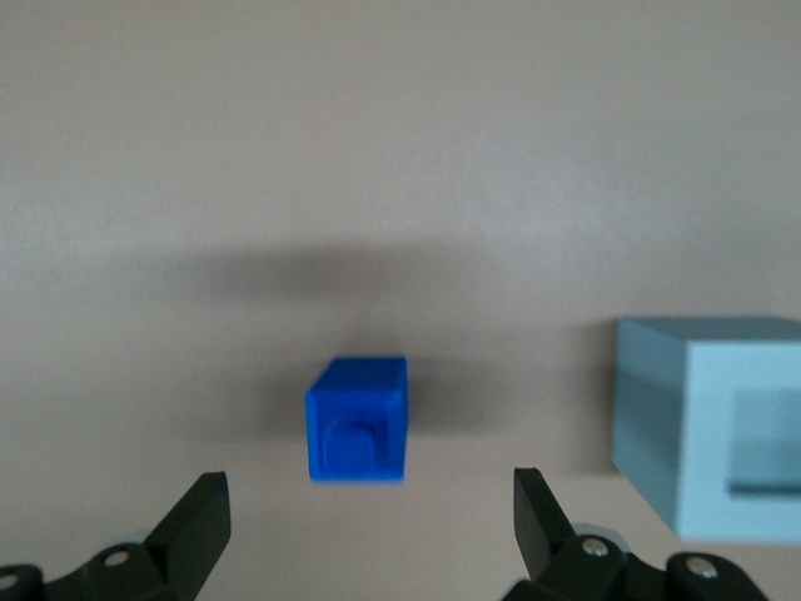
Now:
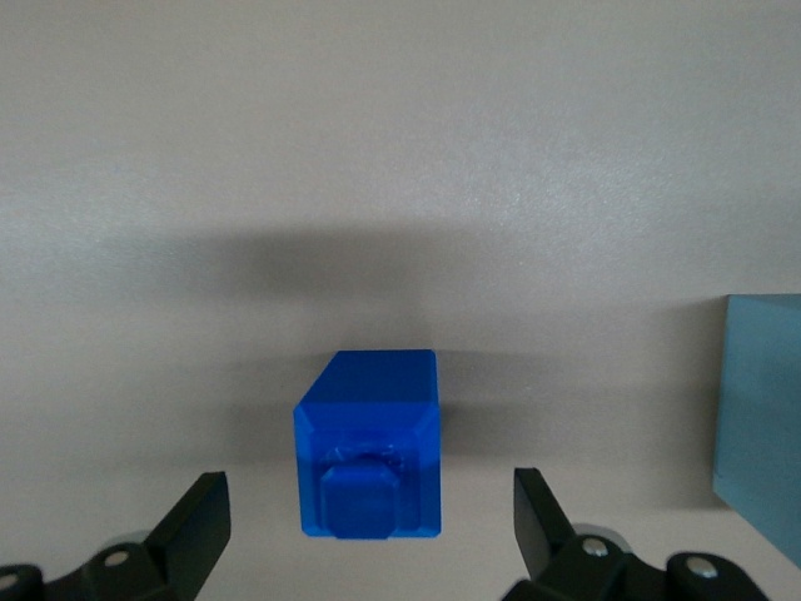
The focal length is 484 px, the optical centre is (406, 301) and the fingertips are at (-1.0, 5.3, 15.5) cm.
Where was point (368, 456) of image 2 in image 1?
[355, 425]
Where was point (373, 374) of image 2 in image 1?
[359, 371]
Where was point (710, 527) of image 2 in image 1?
[607, 489]
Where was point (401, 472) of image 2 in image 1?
[376, 436]
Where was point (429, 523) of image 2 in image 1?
[395, 470]
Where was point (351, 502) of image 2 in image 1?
[342, 456]
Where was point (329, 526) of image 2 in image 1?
[328, 470]
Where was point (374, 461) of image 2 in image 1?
[358, 429]
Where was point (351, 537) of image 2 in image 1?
[342, 480]
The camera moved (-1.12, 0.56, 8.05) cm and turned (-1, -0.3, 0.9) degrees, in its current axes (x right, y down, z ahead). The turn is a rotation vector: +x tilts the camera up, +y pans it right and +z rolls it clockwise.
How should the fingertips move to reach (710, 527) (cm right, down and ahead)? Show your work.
Same point in image 1: (607, 489)
Lens distortion: small
Without the rotation = (607, 489) rotated by (1, 0.3, -0.9) degrees = (612, 477)
Parallax in x = 612 - 710 = -98 px
Pixels from centre = 612 - 406 = 206 px
Depth = (focal length · move right - pixels from centre · move ahead) / parallax = (484 · (-1.12) - 206 · 8.05) / (-98) = (-542.08 - 1658.3) / (-98) = -2200.38 / (-98) = 22.5 cm
Right of the camera ≈ 14.4 cm
Down from the camera ≈ 10.6 cm
Offset = (right, down, depth) - fingertips = (14.4, 10.6, 22.5) - (-1.0, 5.3, 15.5) = (15.4, 5.3, 7.0) cm
Between the fingers? no
